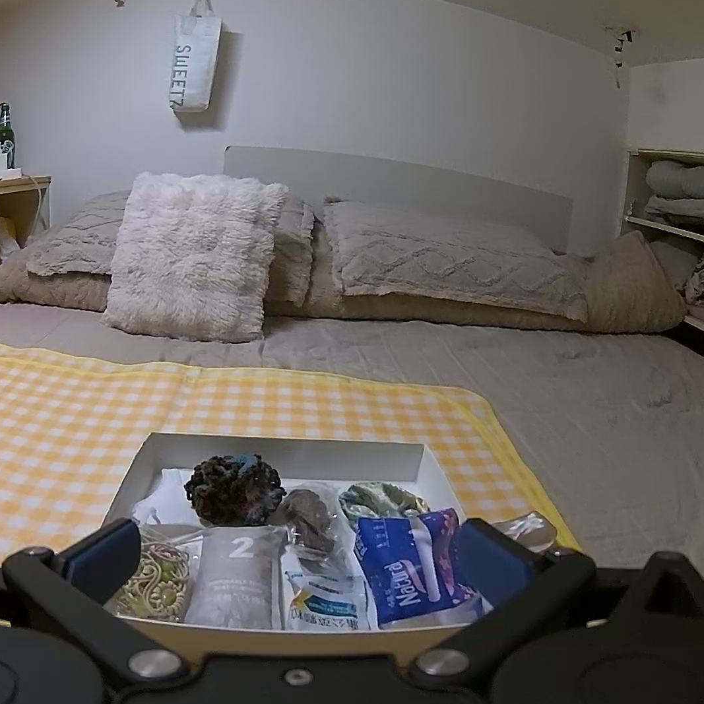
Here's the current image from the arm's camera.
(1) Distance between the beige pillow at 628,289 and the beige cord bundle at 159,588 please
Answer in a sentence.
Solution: The 3D distance between the beige pillow at 628,289 and the beige cord bundle at 159,588 comes to 144.3 centimeters.
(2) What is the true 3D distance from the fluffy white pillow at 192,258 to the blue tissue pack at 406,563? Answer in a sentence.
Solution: In the real scene, the fluffy white pillow at 192,258 and the blue tissue pack at 406,563 are separated by 79.5 centimeters, point to point.
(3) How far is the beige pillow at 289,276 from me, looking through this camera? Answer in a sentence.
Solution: The depth of the beige pillow at 289,276 is 112.1 centimeters.
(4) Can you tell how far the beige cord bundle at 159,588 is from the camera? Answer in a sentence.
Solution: In camera coordinates, the beige cord bundle at 159,588 has a depth of 35.2 centimeters.
